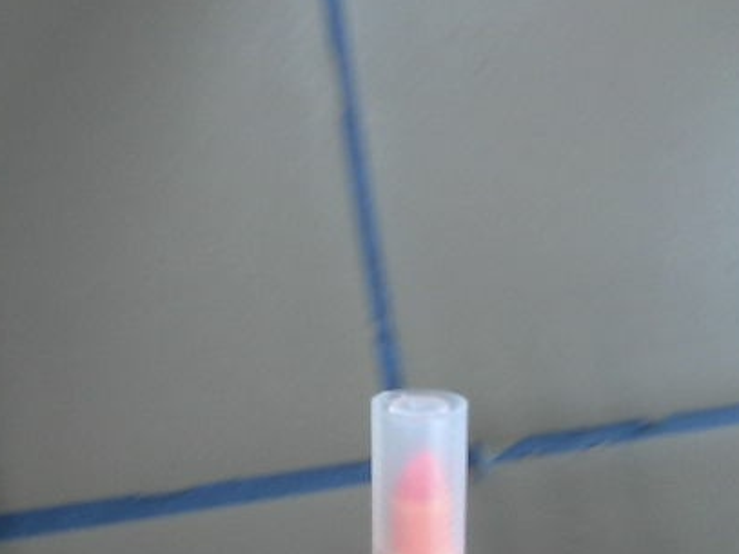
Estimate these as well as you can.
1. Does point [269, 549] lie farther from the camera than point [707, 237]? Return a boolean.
False
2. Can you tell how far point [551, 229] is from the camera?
Approximately 0.369 m.
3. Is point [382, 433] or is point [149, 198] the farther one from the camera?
Point [149, 198].
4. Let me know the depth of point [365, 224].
Approximately 0.345 m.
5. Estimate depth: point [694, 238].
Approximately 0.390 m.
